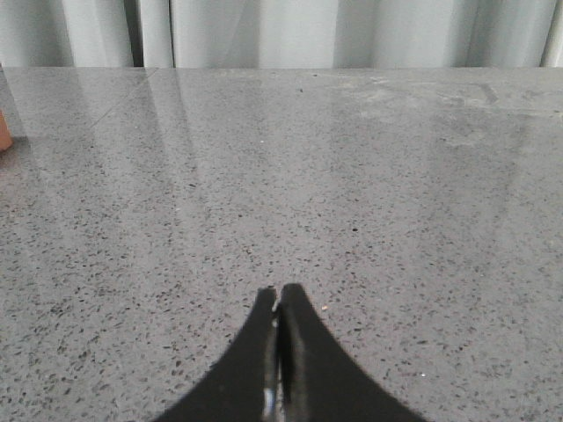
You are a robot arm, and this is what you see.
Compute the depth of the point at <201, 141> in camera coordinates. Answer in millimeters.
About 396 millimeters.
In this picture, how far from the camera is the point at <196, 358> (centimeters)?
About 18.6 centimeters.
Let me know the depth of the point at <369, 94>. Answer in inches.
About 20.3 inches.
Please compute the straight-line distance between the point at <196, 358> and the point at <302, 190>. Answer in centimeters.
About 15.7 centimeters.
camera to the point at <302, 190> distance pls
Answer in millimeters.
About 314 millimeters.
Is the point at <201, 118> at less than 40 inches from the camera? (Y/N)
Y.
